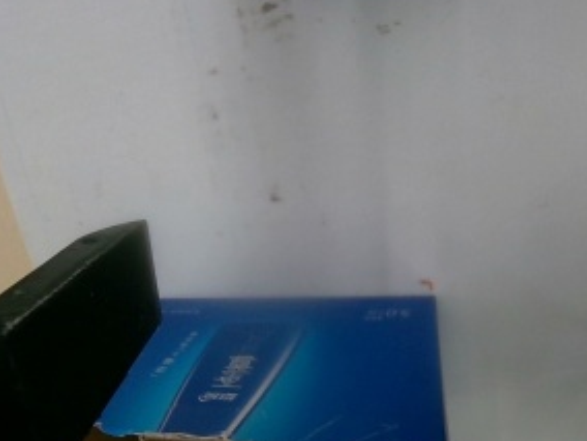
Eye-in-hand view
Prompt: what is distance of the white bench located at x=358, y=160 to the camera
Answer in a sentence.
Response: The camera is 12.9 inches from the white bench located at x=358, y=160.

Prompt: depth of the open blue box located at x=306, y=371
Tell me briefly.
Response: Looks like 10.6 inches.

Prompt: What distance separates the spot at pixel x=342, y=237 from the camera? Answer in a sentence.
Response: Its depth is about 13.8 inches.

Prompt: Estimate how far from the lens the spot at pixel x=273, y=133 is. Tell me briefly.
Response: Maybe 13.3 inches.

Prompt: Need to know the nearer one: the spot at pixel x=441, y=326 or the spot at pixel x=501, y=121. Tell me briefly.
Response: the spot at pixel x=501, y=121

